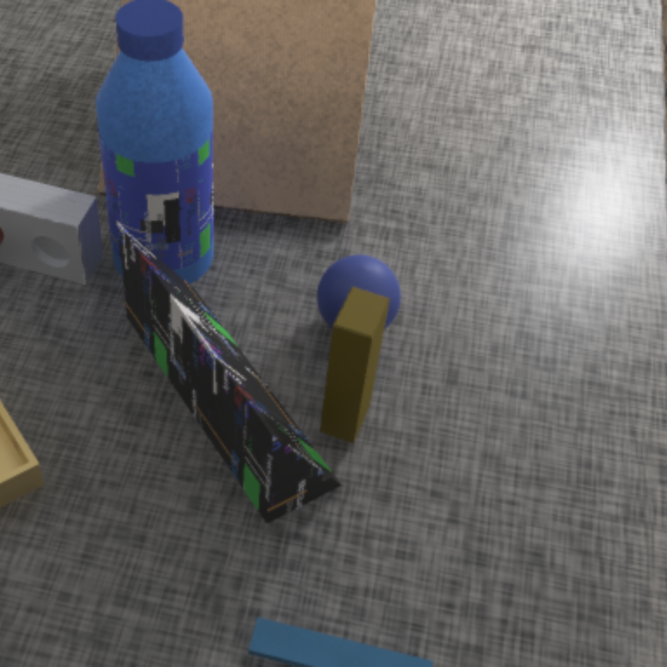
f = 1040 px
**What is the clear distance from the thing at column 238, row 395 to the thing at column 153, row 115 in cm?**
0.5 cm.

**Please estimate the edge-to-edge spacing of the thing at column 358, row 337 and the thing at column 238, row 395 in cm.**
0.7 cm.

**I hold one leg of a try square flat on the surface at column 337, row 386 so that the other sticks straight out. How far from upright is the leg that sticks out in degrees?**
90°.

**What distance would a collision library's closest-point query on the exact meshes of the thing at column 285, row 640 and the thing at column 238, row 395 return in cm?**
4.7 cm.

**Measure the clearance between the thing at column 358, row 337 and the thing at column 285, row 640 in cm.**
9.9 cm.

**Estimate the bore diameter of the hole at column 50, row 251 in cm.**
2.2 cm.

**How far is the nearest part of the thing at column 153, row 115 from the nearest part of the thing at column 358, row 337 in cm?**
10.5 cm.

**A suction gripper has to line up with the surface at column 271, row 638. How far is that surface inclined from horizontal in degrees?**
0°.

